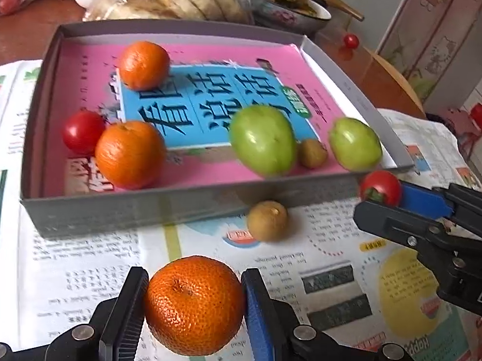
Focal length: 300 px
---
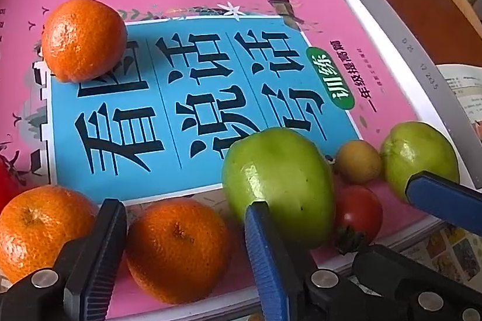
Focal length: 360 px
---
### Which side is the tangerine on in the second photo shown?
left

